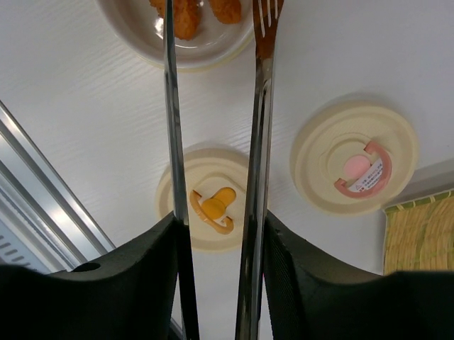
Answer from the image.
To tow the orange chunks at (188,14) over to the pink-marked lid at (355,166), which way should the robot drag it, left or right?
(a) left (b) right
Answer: b
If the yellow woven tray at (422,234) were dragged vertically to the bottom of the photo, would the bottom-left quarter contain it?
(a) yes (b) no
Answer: b
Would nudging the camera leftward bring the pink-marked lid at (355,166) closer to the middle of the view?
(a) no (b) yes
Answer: a
